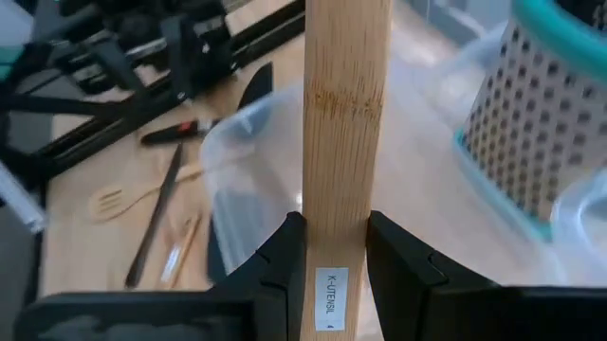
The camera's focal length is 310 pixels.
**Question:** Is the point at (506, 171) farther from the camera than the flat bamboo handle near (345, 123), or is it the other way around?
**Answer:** the point at (506, 171)

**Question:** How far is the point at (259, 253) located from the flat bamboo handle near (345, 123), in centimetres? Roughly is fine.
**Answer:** 4 centimetres

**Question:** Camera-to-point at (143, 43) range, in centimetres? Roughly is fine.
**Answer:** 34 centimetres

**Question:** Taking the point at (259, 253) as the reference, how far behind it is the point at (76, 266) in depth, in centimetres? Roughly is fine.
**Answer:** 39 centimetres

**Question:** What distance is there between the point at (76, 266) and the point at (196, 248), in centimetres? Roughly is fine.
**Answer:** 21 centimetres

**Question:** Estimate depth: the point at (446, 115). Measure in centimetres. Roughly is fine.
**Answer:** 40 centimetres

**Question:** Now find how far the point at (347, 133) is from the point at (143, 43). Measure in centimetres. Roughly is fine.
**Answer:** 34 centimetres

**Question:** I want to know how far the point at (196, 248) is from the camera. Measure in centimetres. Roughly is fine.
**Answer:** 42 centimetres

